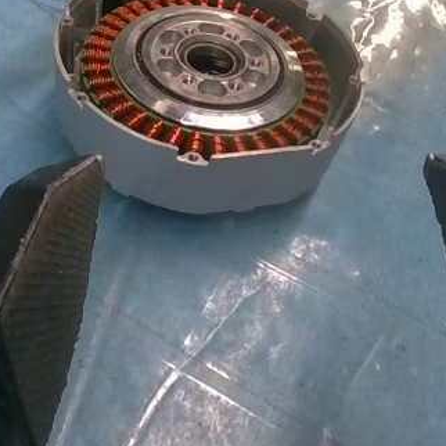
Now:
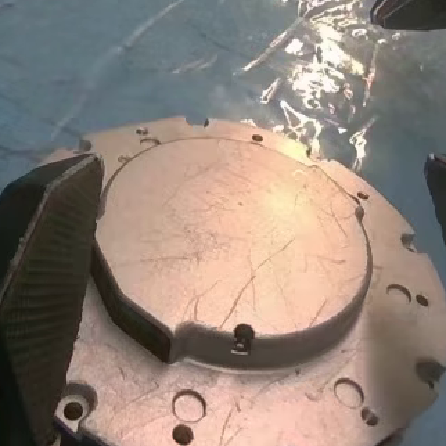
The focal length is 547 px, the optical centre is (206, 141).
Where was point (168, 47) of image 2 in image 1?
out of view
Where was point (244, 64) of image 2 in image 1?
out of view
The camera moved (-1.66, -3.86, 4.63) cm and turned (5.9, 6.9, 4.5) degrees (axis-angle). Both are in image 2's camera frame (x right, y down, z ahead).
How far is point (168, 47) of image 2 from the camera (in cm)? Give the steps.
In image 1: out of view, so can't triangulate
Depth by eye ≈ 25.0 cm
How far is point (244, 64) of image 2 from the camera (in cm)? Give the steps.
In image 1: out of view, so can't triangulate
Depth by eye ≈ 25.3 cm
